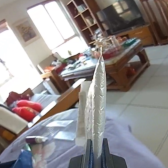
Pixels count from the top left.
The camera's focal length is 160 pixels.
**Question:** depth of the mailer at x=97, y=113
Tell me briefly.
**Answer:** I'd estimate 0.11 metres.

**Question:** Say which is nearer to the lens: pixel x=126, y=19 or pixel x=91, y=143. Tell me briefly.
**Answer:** Pretty sure it's pixel x=91, y=143.

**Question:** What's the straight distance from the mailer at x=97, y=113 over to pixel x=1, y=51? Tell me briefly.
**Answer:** My estimate is 3.82 metres.

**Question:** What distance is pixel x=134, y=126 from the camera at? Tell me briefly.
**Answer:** Maybe 1.33 metres.

